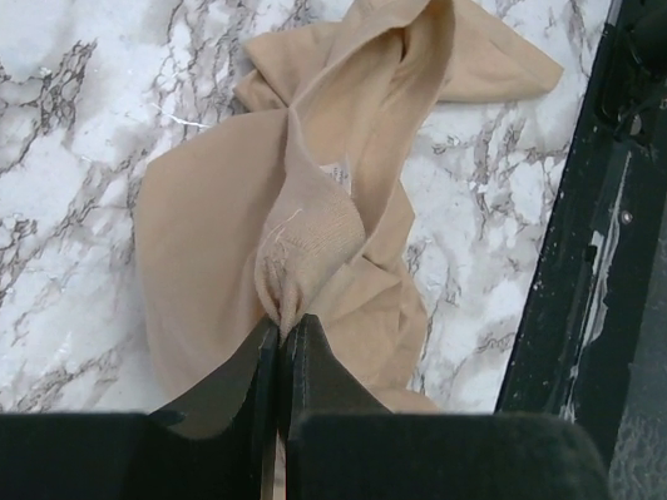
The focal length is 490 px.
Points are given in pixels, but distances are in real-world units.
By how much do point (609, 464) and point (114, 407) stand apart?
0.401 m

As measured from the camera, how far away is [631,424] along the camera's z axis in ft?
1.435

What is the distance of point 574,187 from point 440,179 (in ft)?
0.482

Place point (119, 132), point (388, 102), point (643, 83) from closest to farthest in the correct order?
point (388, 102) < point (119, 132) < point (643, 83)

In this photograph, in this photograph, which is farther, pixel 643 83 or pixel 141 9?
pixel 643 83

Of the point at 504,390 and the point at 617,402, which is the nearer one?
the point at 504,390

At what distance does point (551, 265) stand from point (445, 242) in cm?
11.0

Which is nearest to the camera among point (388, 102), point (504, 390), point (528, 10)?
point (388, 102)

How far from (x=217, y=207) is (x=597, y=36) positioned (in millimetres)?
453

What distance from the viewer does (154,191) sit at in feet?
0.896

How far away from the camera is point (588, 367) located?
0.429m

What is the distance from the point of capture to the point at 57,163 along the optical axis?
292mm

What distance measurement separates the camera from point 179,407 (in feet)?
0.254

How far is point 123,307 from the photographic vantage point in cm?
29.3

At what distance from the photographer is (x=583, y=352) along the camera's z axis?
16.92 inches

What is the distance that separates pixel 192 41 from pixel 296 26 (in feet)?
0.266

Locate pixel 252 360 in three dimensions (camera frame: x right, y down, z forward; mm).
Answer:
(-17, 23, 102)

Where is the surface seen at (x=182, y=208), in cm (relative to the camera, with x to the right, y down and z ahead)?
(-8.2, -2.2, 26.3)

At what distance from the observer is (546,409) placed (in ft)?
1.337

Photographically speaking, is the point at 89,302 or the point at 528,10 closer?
the point at 89,302

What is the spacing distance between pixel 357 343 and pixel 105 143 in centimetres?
20.4

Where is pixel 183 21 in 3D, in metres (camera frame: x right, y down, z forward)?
(-0.104, -0.158, 0.338)

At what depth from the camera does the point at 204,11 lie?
34.6cm
